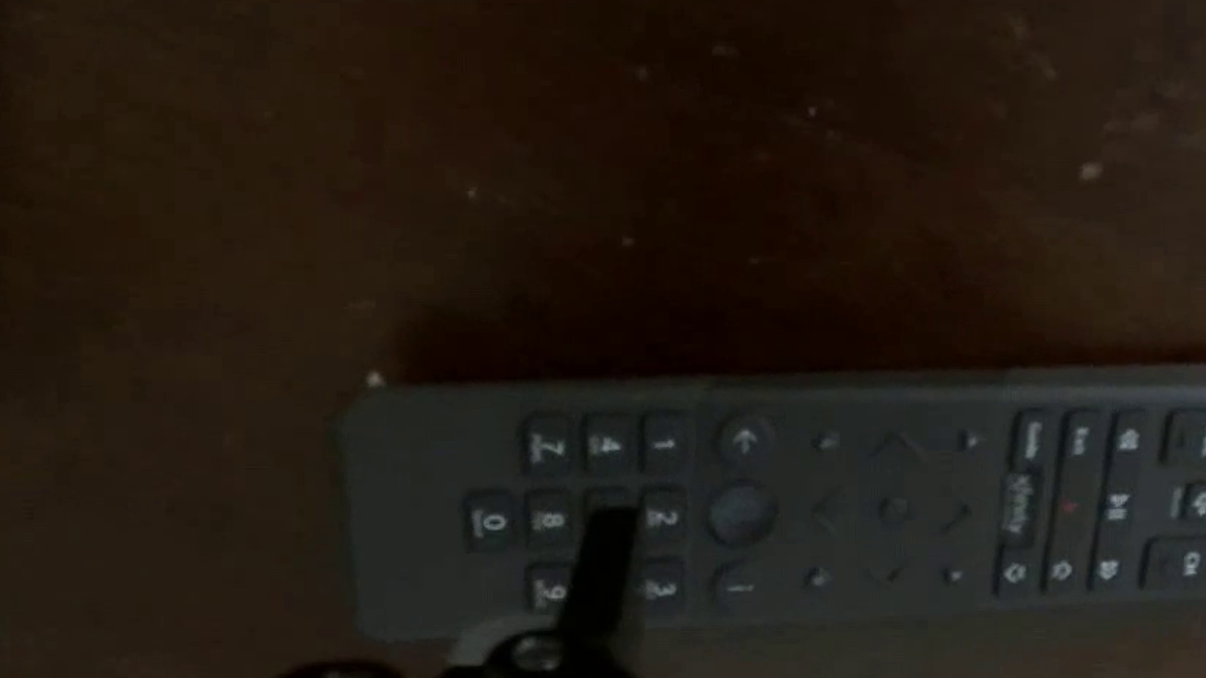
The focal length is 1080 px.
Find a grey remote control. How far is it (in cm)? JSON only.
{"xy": [833, 472], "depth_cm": 18.2}
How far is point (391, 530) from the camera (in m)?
0.174
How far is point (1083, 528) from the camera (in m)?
0.192
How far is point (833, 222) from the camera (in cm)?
19.1
